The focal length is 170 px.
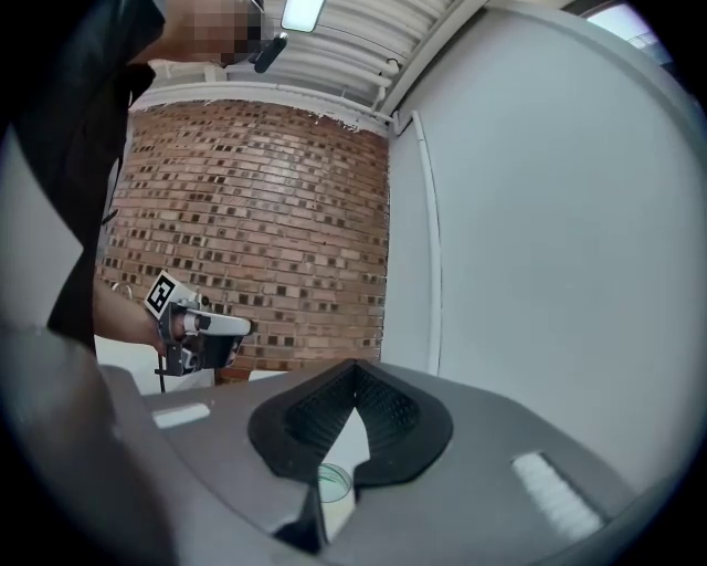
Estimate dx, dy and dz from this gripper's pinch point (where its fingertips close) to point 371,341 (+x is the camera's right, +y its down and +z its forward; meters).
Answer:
(0.088, 0.305, 0.804)

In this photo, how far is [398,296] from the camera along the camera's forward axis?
85.4cm

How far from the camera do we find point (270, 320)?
728mm

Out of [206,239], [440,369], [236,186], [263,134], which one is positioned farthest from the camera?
[263,134]

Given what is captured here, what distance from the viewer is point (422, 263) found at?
0.716 meters

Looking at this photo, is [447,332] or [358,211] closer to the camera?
[447,332]

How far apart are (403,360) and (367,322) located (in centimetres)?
28.8

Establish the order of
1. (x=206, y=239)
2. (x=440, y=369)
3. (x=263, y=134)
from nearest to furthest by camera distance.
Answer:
(x=440, y=369), (x=206, y=239), (x=263, y=134)

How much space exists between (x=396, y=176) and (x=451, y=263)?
2.608ft

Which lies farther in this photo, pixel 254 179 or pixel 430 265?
pixel 254 179

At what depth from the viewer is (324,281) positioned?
2.790 ft

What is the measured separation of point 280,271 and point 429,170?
884 millimetres

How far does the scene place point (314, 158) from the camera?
0.907 m

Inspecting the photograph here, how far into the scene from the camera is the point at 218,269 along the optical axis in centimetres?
65.9

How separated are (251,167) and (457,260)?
1.143 metres

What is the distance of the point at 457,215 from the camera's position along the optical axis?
1.815 feet

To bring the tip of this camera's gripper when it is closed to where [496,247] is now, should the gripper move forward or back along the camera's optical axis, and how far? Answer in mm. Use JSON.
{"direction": "forward", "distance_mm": 302}

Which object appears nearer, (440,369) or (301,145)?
(440,369)

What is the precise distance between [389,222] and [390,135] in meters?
0.879

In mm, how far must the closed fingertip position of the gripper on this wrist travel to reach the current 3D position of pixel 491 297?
500

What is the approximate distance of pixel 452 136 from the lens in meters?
0.566

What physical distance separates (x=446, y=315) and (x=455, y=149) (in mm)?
703

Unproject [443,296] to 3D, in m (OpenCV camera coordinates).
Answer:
(0.321, 0.070, 0.579)

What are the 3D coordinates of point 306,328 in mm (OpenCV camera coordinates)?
(-252, 252, 788)

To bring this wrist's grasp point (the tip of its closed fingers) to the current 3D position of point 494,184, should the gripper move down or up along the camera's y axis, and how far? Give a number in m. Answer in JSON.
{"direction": "up", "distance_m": 0.361}

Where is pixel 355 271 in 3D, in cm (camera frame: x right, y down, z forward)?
(-1.2, -3.8, 92.1)

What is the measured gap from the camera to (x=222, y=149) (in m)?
0.690
